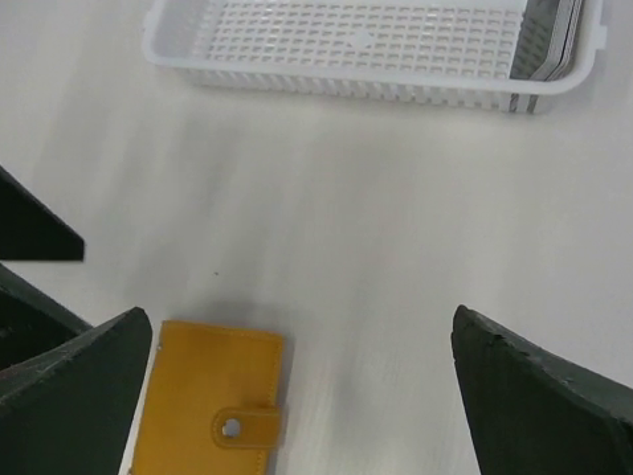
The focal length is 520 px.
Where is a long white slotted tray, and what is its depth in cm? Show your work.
Position in the image: (391, 15)
Edge pixels: (146, 20), (599, 20)
Size in pixels = 599 - 146 = 453 px
True size ≈ 27.1 cm
Depth = focal length · true size / size in pixels = 520 · 27.1 / 453 = 31.1 cm
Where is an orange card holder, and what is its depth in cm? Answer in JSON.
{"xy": [212, 418], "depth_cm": 28.3}
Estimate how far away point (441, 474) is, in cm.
26.0
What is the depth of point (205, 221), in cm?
33.6
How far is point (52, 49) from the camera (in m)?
0.418
